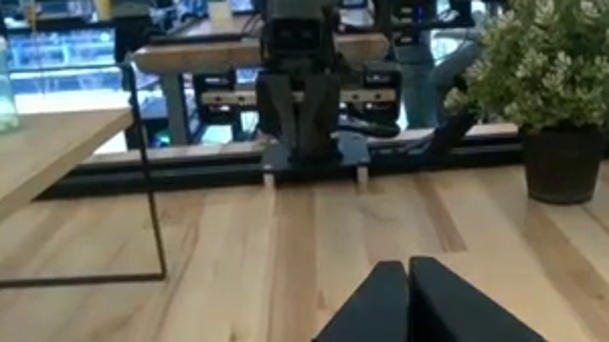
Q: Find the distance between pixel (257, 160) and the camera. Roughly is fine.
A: 32 in
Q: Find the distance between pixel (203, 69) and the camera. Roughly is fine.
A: 80 in
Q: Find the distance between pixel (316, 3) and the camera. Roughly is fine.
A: 22 in
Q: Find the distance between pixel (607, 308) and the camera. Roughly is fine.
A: 18 in
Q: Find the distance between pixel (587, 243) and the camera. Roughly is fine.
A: 22 in
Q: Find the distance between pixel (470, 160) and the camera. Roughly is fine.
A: 30 in
